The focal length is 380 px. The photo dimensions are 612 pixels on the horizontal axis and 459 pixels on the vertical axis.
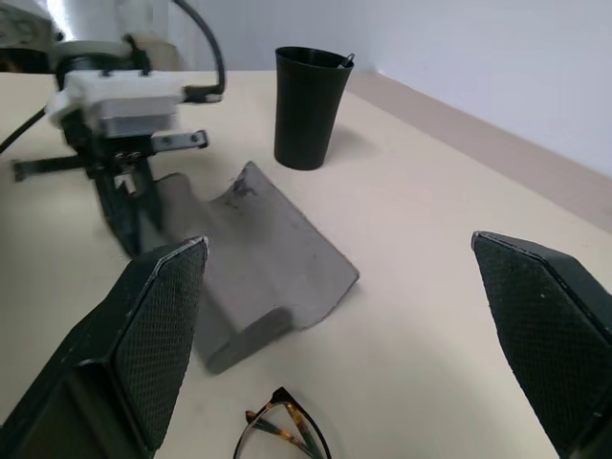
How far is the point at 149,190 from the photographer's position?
0.866ft

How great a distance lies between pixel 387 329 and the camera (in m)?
0.25

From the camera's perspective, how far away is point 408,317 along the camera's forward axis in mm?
261

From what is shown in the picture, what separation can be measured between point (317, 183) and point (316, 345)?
21.0 cm

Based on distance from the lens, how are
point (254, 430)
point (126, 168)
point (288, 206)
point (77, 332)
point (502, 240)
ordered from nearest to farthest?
1. point (77, 332)
2. point (502, 240)
3. point (254, 430)
4. point (126, 168)
5. point (288, 206)

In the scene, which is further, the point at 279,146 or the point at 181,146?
the point at 279,146

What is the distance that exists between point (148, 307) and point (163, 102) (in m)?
0.16

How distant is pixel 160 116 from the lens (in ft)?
0.67

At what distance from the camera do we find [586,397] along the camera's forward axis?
0.06 meters

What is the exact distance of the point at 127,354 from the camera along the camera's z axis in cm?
5.9

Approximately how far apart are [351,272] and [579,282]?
215 mm

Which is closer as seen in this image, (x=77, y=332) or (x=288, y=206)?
(x=77, y=332)

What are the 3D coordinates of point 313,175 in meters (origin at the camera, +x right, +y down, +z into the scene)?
(0.013, -0.058, 0.419)

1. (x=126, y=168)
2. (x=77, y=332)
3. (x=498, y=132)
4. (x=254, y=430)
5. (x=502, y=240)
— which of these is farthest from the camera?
(x=498, y=132)

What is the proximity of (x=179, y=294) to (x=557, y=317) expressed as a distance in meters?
0.07

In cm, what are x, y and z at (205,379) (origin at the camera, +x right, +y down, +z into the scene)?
(-5.3, 8.3, 20.6)

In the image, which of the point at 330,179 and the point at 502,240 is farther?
the point at 330,179

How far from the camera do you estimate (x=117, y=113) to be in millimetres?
192

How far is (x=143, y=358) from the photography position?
0.06 meters

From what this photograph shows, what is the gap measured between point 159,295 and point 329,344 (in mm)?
181

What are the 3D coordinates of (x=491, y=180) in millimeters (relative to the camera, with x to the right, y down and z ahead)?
(245, -61, 486)

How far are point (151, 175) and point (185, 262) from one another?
201mm

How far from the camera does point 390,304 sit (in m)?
0.27
